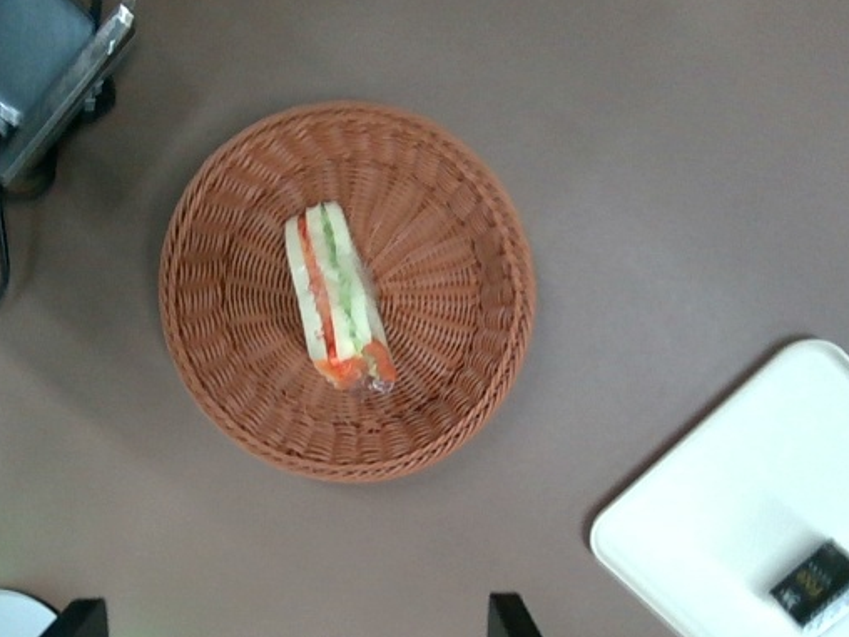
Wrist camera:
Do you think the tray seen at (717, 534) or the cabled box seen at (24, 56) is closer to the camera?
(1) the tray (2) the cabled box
2

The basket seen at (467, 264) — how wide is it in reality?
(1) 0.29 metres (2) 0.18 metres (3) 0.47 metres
1

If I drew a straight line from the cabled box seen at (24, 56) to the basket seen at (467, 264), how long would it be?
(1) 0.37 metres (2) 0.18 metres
1

